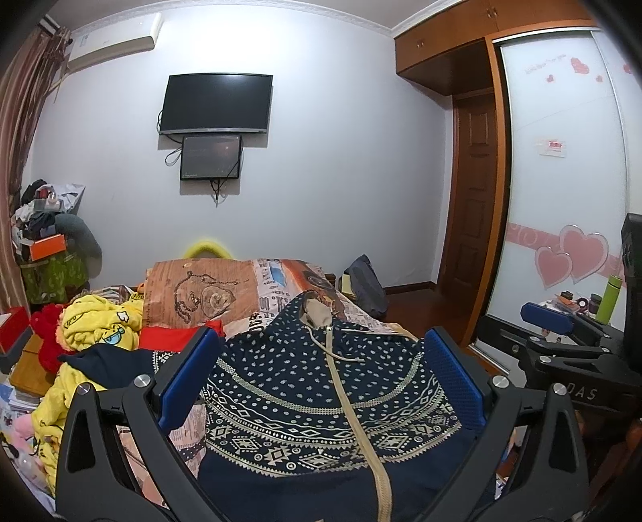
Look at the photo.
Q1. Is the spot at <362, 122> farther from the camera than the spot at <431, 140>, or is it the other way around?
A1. spot at <431, 140>

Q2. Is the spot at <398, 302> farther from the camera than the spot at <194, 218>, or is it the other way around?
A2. spot at <398, 302>

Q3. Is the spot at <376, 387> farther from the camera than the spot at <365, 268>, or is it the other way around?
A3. spot at <365, 268>

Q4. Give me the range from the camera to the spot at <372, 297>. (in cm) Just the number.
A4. 180

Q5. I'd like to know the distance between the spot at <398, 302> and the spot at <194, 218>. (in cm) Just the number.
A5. 179

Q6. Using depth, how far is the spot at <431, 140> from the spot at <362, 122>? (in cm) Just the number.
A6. 78

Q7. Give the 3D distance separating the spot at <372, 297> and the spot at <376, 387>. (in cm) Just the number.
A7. 141

